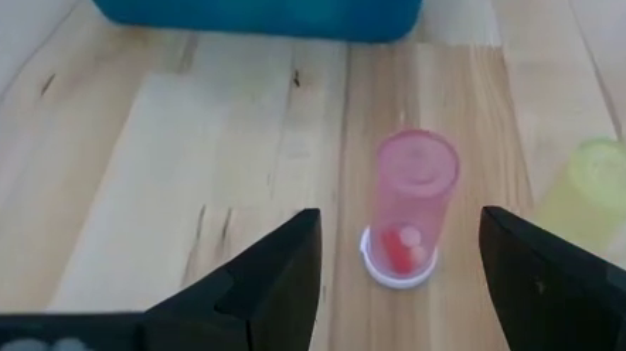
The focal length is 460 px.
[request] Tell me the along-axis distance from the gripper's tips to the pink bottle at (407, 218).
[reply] 0.02 metres.
